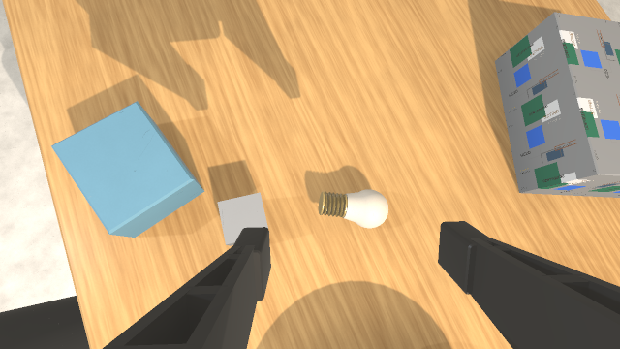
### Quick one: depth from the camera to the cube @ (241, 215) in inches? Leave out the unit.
6.9

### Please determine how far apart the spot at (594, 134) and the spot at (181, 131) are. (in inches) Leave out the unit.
11.2

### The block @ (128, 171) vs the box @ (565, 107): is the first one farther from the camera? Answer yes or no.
no

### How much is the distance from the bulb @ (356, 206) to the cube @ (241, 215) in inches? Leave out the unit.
2.9

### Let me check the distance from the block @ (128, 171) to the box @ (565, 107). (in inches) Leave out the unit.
11.6

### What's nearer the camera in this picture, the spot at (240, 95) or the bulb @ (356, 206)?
bulb @ (356, 206)

